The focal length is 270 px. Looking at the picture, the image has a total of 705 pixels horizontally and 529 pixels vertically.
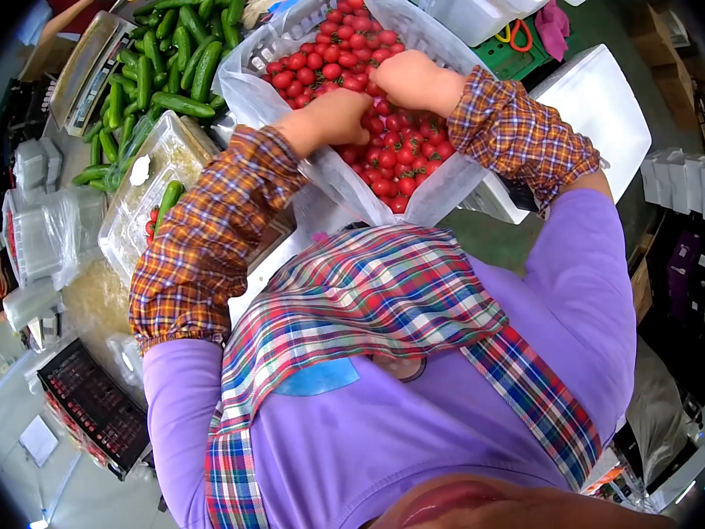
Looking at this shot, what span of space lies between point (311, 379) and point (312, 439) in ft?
0.133

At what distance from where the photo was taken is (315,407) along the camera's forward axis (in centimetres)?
15.4

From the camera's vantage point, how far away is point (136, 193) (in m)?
0.361

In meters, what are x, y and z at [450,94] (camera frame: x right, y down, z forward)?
(0.105, -0.183, 0.235)

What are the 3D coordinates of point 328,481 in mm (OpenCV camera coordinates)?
(-15, 130, 123)

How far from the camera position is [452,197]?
30.6 cm

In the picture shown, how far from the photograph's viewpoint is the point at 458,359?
0.166 meters

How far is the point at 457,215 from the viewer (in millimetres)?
1194

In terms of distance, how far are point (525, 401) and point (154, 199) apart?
1.832ft

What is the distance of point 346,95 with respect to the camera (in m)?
0.279

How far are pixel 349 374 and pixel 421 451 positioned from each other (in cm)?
6.9

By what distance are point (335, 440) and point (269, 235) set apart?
0.382 metres

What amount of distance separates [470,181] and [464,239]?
1028 millimetres

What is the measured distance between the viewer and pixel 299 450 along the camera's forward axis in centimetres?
13.4

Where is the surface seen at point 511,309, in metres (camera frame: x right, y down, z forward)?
(0.119, 0.033, 0.175)

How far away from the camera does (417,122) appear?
14.14 inches

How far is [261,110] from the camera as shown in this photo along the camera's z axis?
0.290m
